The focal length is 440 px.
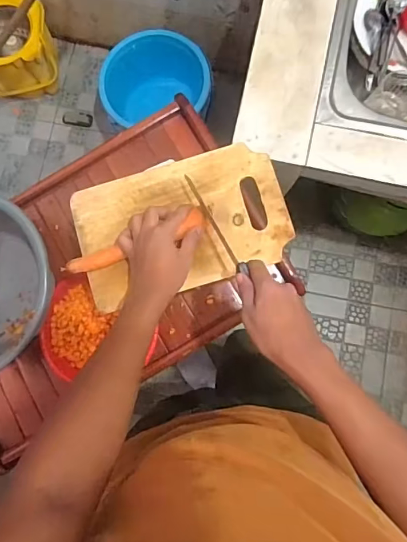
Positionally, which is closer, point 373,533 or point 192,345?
point 373,533

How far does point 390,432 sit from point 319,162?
1.552 ft

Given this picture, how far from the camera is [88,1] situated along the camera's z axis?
1.228 m

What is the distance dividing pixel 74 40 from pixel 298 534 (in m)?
1.579

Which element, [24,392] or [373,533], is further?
[24,392]

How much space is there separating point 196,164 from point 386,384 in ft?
3.496

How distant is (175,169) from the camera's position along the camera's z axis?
0.623 meters

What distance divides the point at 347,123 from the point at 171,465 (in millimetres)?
625

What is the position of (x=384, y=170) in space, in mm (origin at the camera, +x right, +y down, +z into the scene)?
(301, -173, 736)

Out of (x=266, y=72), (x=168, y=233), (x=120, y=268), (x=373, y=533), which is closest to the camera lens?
(x=373, y=533)

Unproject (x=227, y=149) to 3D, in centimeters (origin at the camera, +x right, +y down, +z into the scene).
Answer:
(3.4, -18.1, 62.6)

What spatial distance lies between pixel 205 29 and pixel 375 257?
86.3 cm

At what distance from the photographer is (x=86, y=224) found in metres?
0.617

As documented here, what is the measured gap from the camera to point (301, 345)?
1.509ft

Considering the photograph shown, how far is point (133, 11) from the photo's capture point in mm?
1294

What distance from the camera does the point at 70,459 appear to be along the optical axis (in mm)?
371

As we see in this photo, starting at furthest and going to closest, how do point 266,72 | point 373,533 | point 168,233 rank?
point 266,72 > point 168,233 > point 373,533

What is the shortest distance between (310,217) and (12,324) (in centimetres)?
93.6

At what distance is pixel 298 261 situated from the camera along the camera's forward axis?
4.623 ft

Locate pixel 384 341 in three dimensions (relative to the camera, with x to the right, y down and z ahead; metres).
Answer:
(0.550, 0.204, 1.402)

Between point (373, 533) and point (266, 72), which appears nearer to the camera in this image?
point (373, 533)

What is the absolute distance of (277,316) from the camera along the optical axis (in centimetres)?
47.5

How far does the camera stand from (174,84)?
1.178 metres
